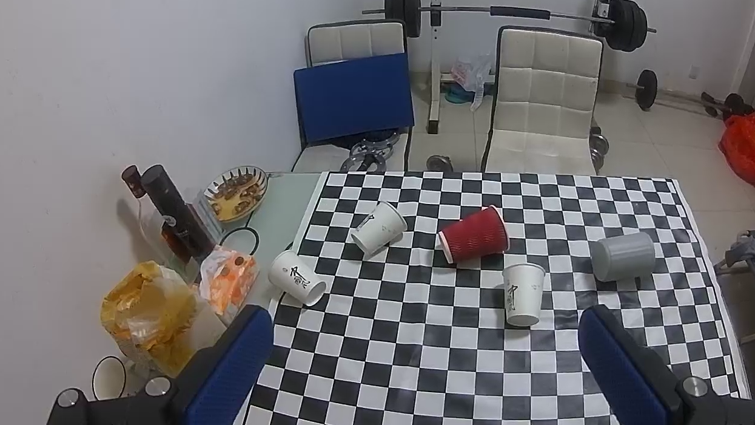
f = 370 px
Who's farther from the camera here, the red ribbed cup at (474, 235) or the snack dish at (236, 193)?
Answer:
Of the red ribbed cup at (474, 235) and the snack dish at (236, 193), the one farther from the camera is the snack dish.
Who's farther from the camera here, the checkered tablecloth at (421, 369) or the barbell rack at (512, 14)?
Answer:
Of the checkered tablecloth at (421, 369) and the barbell rack at (512, 14), the one farther from the camera is the barbell rack.
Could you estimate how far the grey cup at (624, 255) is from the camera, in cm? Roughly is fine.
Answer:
The estimated depth of the grey cup at (624, 255) from the camera is 59 centimetres.
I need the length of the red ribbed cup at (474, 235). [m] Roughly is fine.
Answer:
The actual length of the red ribbed cup at (474, 235) is close to 0.12 metres.
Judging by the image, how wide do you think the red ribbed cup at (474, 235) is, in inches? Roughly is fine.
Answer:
The real width of the red ribbed cup at (474, 235) is roughly 3 inches.
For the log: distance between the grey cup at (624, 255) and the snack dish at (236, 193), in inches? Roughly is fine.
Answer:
The straight-line distance between the grey cup at (624, 255) and the snack dish at (236, 193) is 33 inches.
